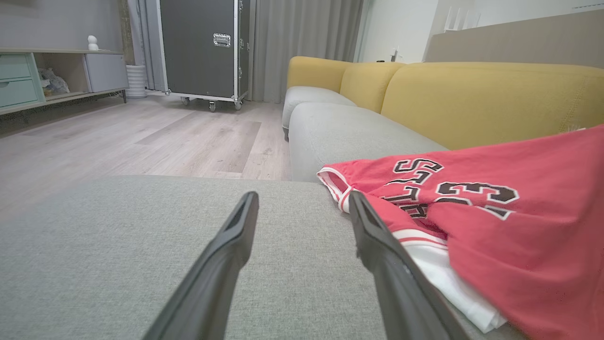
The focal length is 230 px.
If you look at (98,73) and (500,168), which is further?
(98,73)

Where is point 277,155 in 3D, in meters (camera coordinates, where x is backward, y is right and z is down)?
(-1.535, -0.165, -0.170)

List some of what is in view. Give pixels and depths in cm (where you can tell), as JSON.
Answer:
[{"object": "garment", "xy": [495, 217], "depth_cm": 22.5}, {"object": "black wheeled case", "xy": [202, 47], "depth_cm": 212.7}, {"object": "low cabinet", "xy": [42, 76]}]

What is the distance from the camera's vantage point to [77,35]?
1.990 m

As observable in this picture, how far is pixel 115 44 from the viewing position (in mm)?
2481

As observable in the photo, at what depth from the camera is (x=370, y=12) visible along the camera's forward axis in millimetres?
2749

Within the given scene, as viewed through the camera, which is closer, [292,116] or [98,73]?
[292,116]

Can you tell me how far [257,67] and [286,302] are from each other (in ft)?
11.530

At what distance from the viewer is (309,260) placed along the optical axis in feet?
0.755

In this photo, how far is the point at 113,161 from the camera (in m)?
1.173

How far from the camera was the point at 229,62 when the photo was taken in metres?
2.205

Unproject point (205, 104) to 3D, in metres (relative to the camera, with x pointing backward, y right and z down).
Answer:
(-2.705, -1.138, -0.904)

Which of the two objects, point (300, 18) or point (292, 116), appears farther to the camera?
point (300, 18)

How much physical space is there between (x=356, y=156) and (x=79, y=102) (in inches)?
113.38

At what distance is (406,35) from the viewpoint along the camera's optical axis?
6.221 ft

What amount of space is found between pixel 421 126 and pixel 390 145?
525 millimetres

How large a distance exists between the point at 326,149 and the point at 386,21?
2344 mm

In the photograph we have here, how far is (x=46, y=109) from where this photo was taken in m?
1.850
